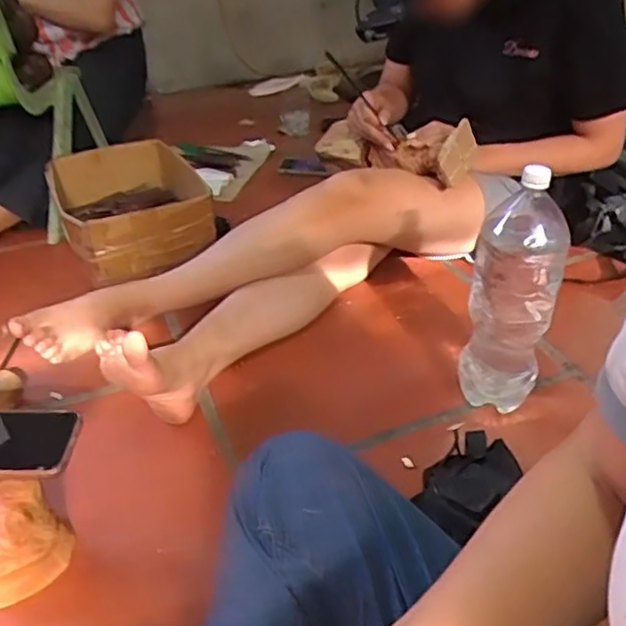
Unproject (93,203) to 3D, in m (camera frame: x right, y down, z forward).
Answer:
(-0.424, -0.213, 1.253)

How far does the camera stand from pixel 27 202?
137.4 cm

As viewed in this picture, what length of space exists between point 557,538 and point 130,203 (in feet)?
3.62

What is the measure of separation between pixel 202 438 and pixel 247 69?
1.96m

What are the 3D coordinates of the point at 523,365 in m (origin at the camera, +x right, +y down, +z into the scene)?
(0.278, 0.070, 0.856)

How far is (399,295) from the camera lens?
111.8cm

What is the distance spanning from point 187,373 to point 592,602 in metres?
0.56

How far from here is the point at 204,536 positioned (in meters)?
0.74

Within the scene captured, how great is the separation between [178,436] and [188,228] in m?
0.39

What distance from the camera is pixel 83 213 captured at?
1.24 m

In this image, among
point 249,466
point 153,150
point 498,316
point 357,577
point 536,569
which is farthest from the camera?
point 153,150

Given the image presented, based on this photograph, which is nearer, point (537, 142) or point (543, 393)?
point (543, 393)

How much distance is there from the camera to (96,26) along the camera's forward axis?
1391 millimetres

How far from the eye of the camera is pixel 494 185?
1124 mm

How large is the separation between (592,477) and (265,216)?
726 mm

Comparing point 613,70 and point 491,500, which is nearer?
point 491,500

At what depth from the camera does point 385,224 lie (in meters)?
1.03

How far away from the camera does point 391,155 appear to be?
3.610ft

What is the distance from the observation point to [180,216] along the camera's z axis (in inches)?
42.00

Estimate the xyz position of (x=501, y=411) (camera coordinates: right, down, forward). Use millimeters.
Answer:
(255, 133, 873)

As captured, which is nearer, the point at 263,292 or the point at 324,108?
the point at 263,292

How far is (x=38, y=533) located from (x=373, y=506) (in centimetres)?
37.0

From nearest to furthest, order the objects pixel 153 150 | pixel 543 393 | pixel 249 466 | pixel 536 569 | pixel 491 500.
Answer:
pixel 536 569, pixel 249 466, pixel 491 500, pixel 543 393, pixel 153 150
